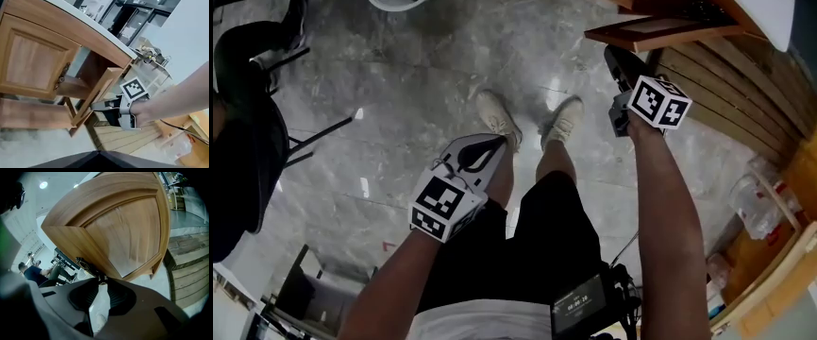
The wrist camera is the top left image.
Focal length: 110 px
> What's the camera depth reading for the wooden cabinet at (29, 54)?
31.4 centimetres.
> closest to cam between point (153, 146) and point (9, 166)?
Point (9, 166).
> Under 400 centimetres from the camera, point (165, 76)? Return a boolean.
True
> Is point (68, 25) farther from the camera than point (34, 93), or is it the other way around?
Point (34, 93).
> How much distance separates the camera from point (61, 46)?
36.0 centimetres.
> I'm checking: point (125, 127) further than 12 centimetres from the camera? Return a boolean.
True
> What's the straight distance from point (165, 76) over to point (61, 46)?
226.1 centimetres.
